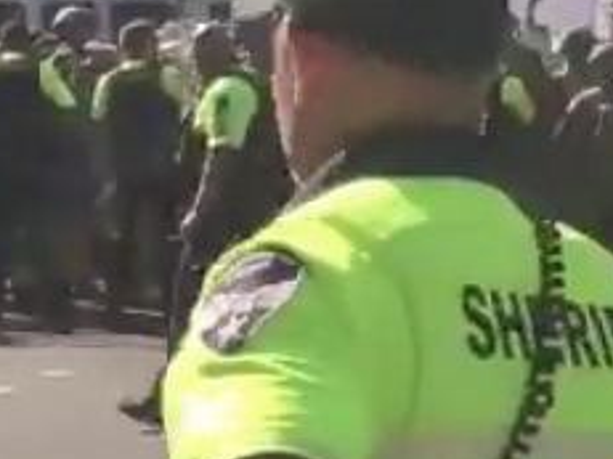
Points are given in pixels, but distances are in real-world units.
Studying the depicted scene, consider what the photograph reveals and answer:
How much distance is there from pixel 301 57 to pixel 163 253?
1967cm

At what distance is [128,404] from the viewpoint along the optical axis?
17674 millimetres

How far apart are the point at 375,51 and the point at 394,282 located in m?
0.23

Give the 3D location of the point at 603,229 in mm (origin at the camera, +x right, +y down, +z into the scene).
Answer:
(1606, -1, 21762)

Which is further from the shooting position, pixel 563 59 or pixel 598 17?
pixel 598 17

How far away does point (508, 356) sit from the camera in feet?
11.3

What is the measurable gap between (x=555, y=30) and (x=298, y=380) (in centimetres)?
2531

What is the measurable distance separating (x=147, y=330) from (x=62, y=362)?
219 cm

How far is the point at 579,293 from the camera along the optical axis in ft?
11.6

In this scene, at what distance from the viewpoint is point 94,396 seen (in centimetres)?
1859

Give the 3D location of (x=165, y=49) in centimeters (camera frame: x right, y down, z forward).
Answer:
(-83, -107, 2398)

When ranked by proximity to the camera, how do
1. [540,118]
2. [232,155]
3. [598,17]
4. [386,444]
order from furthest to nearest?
[598,17] > [540,118] > [232,155] > [386,444]

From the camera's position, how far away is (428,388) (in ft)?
11.1

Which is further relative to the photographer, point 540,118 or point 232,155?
point 540,118

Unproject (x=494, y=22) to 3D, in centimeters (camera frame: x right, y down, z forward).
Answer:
(17, -18, 354)

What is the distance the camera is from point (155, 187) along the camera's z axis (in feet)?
75.7

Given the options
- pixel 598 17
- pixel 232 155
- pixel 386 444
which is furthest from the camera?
pixel 598 17

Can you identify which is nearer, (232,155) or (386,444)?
(386,444)

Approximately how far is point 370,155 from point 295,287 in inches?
9.1

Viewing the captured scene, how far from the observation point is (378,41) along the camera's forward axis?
3.48 metres

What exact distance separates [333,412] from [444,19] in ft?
1.38

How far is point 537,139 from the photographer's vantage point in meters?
19.3

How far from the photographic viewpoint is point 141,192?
910 inches
